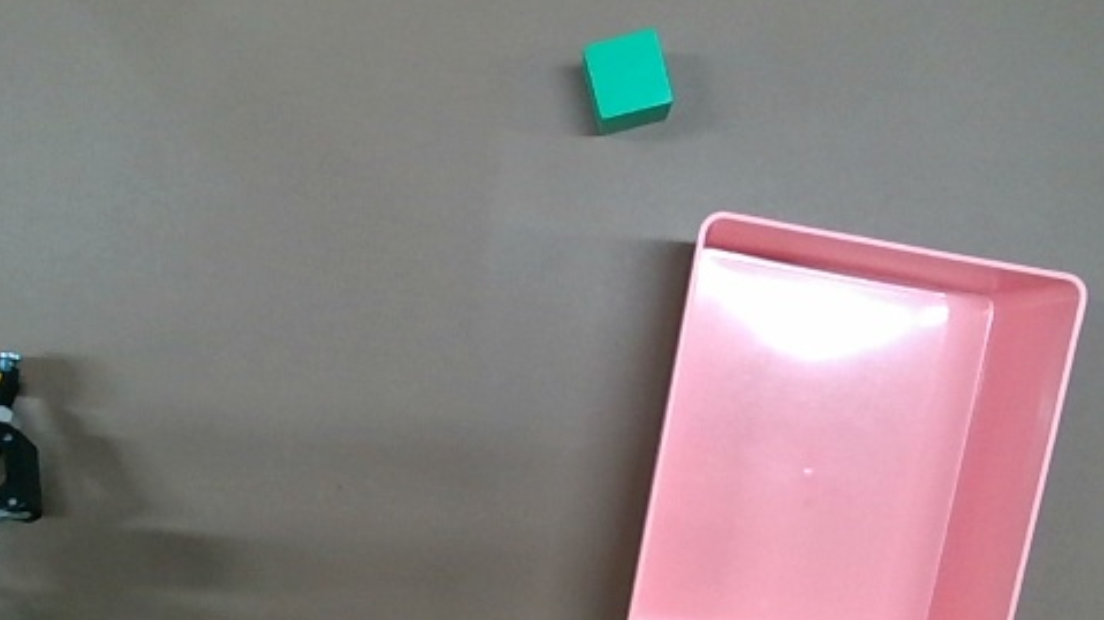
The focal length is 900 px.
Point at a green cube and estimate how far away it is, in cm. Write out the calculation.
Position in the image: (628, 77)
Endpoints: (591, 89), (665, 72)
Size in the image = √((665 − 591)² + (89 − 72)²) = 76 px
Physical size ≈ 4.9 cm
Distance from the camera = focal length × physical size / size in the image = 900 × 4.9 / 76 = 58.0 cm
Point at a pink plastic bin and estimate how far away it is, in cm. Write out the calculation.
Position in the image: (863, 416)
Endpoints: (657, 460), (1031, 528)
Size in the image = √((1031 − 657)² + (528 − 460)²) = 380 px
Physical size ≈ 25.0 cm
Distance from the camera = focal length × physical size / size in the image = 900 × 25.0 / 380 = 59.2 cm
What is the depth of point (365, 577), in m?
0.656
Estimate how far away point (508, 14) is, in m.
0.613
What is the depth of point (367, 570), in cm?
65.6
